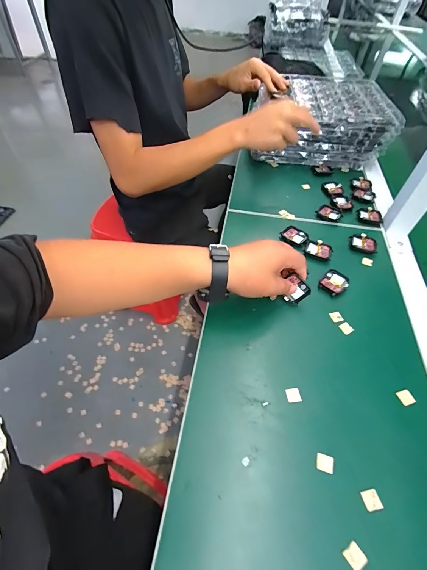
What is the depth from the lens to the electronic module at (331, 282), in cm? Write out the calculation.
Edges: (322, 276), (345, 290)
Real size parallel to the image plane ≈ 4.2 cm
Size in the image = √((345 − 322)² + (290 − 276)²) = 27 px
Focal length ≈ 280 px
Distance = focal length × real size / size in the image = 280 × 4.2 / 27 = 43.6 cm
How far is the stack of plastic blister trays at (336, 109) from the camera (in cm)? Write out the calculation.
Edges: (251, 155), (405, 120)
Real size parallel to the image plane ≈ 39.4 cm
Size in the image = √((405 − 251)² + (155 − 120)²) = 158 px
Distance = focal length × real size / size in the image = 280 × 39.4 / 158 = 69.8 cm
